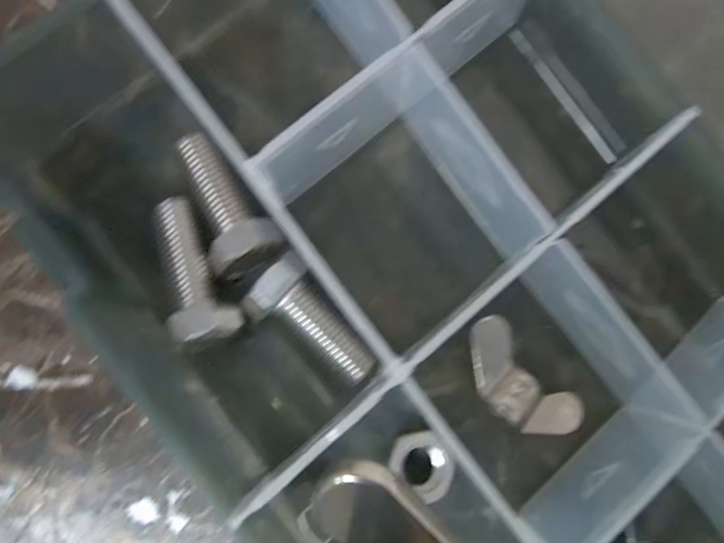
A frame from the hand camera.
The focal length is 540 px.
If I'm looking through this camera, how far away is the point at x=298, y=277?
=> 19.5 cm.
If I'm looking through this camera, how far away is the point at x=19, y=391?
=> 21.4 cm.
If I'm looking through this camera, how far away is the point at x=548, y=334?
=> 21.4 cm.
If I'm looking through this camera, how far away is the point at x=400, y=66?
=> 18.0 cm.
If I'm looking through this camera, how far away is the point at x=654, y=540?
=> 20.3 cm.
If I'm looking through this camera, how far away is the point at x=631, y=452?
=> 17.5 cm.
